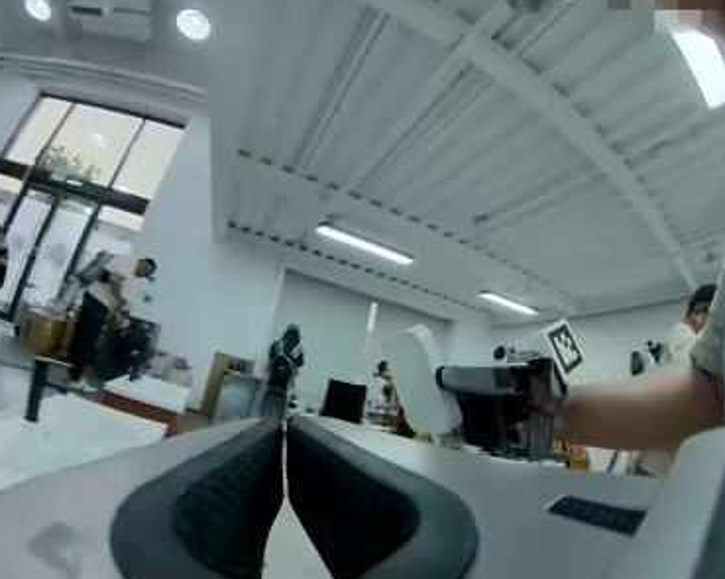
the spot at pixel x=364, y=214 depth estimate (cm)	313.4
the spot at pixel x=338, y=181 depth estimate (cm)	277.6
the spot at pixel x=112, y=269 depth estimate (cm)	204.1
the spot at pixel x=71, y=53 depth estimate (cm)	265.9
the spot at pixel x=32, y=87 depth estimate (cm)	269.6
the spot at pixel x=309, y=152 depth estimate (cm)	238.1
